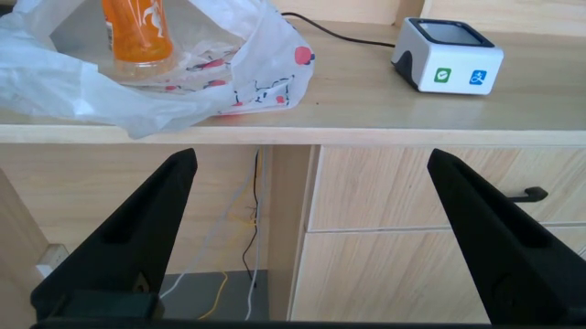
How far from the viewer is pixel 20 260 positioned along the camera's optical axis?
87.2cm

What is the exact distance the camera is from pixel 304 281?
17.57 inches

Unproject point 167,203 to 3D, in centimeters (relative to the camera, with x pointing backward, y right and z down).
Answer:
(-10.1, -4.1, 1.2)

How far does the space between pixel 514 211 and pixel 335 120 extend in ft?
0.696

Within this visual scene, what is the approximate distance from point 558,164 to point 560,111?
0.065m

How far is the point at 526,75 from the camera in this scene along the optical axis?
424 mm

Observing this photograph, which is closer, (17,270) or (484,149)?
(484,149)

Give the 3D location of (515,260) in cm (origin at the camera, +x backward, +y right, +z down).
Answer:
(-7.7, 5.9, 2.4)

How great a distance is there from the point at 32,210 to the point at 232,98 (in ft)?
3.227

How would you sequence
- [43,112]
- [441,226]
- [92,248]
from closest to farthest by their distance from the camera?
[92,248] → [43,112] → [441,226]

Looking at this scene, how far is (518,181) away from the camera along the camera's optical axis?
0.369 m

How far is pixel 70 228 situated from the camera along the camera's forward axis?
955 mm

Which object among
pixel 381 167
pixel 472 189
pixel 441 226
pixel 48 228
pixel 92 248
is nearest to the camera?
pixel 92 248

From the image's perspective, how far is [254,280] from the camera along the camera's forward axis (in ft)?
3.481

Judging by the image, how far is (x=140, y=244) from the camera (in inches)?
3.18

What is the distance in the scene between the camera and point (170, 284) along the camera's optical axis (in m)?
1.073

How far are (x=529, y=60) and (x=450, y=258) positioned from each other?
34.6 centimetres

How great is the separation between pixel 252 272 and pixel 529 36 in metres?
1.036

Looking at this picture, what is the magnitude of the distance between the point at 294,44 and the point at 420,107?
0.511ft

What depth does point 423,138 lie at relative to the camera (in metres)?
0.305

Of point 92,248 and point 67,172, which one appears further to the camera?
point 67,172

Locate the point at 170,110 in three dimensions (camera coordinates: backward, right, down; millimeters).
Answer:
(-200, -79, -40)

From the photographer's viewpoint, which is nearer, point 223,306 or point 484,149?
point 484,149
